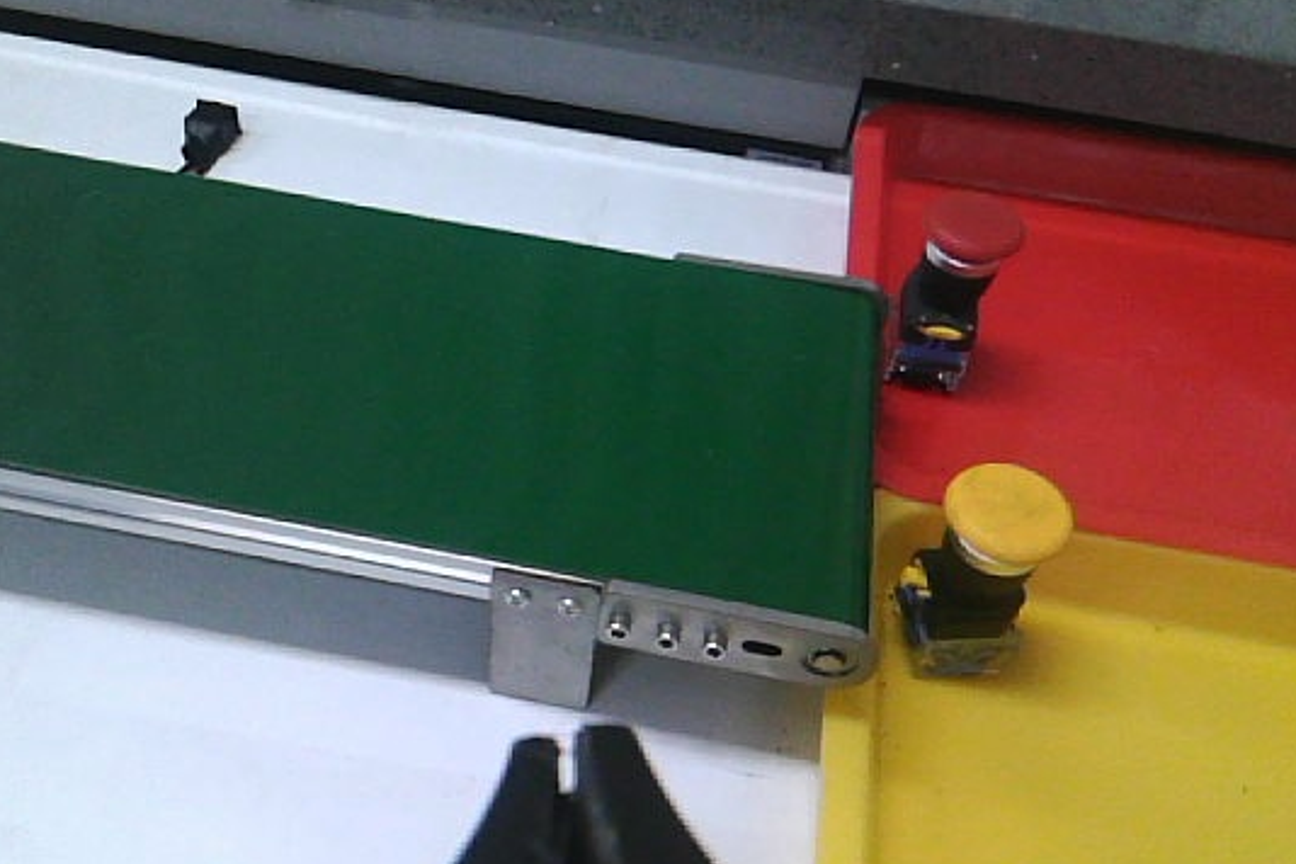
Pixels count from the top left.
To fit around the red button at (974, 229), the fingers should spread 0.04m.
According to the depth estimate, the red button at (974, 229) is 0.45m from the camera.
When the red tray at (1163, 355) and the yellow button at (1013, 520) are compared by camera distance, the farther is the red tray.
